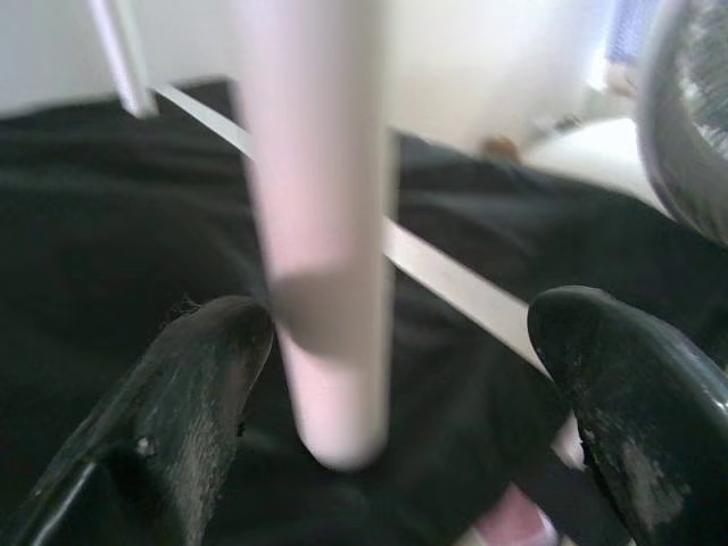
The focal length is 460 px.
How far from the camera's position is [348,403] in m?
0.113

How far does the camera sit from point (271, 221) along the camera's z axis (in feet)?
0.296

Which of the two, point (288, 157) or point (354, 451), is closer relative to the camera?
point (288, 157)

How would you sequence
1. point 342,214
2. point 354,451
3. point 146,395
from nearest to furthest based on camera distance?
1. point 146,395
2. point 342,214
3. point 354,451

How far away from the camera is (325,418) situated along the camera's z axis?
116 mm

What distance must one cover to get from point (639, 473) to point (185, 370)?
6.7 cm

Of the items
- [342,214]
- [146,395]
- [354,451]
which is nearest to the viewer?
[146,395]

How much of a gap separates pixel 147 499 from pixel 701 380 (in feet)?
0.242

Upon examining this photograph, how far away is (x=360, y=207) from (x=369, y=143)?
1.2 centimetres

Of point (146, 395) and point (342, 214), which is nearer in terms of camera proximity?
point (146, 395)

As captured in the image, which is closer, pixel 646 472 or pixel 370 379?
pixel 646 472

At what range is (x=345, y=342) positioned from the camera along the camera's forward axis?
0.102 meters

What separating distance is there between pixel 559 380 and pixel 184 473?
6.9 centimetres

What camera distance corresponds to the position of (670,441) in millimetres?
62

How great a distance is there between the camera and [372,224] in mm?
91

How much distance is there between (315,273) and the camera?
0.302 ft

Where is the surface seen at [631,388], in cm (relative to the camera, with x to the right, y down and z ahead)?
(4.0, 1.8, 6.9)

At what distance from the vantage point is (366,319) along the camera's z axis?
0.101m

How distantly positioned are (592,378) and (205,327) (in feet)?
0.216

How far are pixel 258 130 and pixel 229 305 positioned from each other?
32mm

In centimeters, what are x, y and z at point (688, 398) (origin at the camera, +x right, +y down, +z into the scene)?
(4.2, 1.7, 6.0)

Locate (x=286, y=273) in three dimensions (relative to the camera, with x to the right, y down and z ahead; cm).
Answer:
(-1.6, 0.1, 9.5)

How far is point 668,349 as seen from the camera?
0.066 meters
